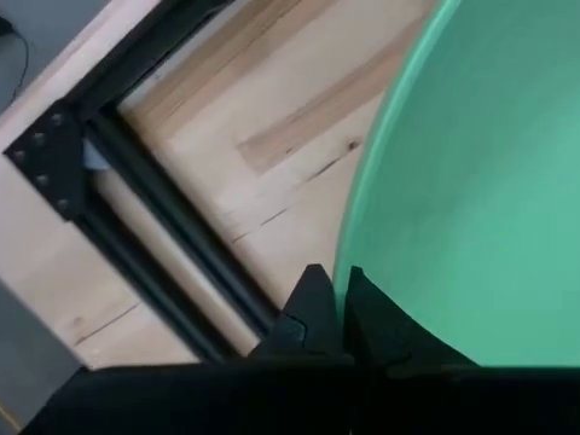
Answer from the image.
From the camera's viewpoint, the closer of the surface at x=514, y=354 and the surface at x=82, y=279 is the surface at x=514, y=354.
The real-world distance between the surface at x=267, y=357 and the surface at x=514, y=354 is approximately 0.124 metres.
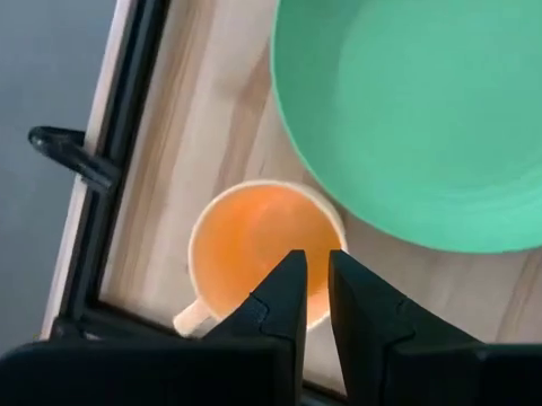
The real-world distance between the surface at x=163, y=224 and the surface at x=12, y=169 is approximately 1.357 metres.
